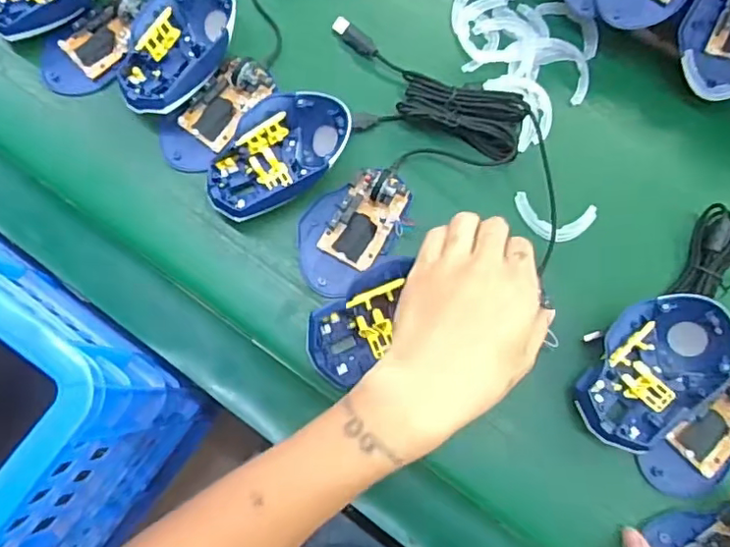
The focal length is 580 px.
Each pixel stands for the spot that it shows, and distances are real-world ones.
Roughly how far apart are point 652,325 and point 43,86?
513 mm

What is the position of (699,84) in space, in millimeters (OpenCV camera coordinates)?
(264, -151, 467)

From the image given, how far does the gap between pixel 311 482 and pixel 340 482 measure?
15mm

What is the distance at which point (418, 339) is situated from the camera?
1.065 ft

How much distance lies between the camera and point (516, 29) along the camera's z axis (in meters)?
0.490

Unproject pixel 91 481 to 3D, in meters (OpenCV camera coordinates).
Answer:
(-0.203, 0.153, 0.428)

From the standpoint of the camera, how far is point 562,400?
437 millimetres

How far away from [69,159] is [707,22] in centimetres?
51.4

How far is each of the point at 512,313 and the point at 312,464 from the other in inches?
5.42

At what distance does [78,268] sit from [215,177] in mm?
129

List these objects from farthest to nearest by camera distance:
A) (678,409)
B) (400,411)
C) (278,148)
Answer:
(278,148) → (678,409) → (400,411)

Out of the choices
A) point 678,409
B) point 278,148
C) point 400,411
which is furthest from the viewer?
point 278,148

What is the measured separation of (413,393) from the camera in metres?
0.312

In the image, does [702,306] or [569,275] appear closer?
[702,306]

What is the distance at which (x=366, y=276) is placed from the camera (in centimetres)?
41.1

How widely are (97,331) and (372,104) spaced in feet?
0.934

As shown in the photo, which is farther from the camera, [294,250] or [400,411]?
[294,250]

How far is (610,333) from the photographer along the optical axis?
42.4 centimetres

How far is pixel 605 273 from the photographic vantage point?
49.5 centimetres

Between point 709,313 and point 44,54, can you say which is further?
point 44,54

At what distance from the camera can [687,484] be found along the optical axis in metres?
0.425

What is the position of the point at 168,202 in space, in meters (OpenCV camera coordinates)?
(-0.159, -0.058, 0.461)

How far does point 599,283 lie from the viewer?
49.2 centimetres
